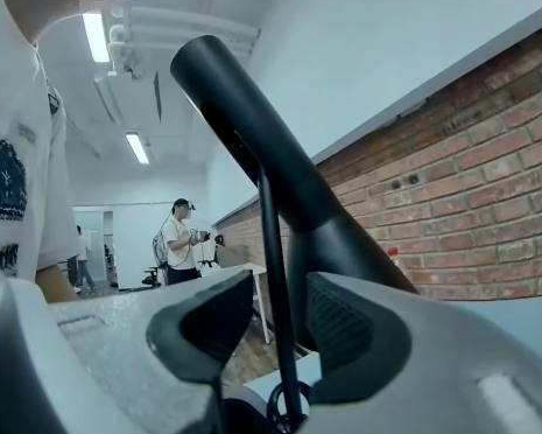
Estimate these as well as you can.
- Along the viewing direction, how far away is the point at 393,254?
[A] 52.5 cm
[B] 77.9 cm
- A
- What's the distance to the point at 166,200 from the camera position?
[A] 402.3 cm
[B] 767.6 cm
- A
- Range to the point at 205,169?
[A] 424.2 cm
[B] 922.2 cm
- A
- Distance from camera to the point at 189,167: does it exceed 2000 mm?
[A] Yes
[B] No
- A
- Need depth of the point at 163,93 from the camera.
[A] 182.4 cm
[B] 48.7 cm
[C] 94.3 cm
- A
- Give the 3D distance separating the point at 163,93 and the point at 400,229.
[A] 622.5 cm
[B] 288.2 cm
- B
